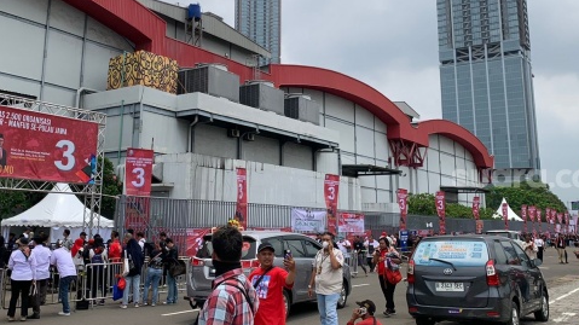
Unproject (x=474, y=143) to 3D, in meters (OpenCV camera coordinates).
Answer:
(25.92, -2.67, 70.97)

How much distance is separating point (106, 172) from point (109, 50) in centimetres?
1056

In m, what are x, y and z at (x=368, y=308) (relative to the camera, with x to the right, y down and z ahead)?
(1.06, 1.98, 6.63)

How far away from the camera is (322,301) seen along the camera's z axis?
7767 millimetres

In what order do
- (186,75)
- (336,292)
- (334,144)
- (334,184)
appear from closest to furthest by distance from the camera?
(336,292) → (334,184) → (186,75) → (334,144)

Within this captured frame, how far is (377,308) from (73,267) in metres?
7.34

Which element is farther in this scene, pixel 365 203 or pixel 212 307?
pixel 365 203

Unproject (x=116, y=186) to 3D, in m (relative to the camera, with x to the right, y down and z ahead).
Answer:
(-9.01, 1.26, 24.75)

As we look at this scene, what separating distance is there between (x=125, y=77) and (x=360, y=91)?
26.2m

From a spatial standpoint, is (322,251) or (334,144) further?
(334,144)

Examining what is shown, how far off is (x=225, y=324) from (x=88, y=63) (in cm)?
3113

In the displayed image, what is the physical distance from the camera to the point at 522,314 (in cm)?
871

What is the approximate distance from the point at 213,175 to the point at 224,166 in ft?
3.51

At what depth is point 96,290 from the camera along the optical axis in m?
12.5

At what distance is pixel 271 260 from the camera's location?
17.2 ft

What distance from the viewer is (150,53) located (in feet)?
97.8

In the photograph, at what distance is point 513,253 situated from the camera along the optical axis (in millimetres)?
9332

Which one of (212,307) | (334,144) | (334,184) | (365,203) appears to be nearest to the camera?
(212,307)

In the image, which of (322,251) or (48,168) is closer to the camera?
(322,251)

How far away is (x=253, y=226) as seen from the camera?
21.8m

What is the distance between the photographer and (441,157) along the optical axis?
214 feet

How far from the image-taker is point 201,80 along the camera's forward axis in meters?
30.8

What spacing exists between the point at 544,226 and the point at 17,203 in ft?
195
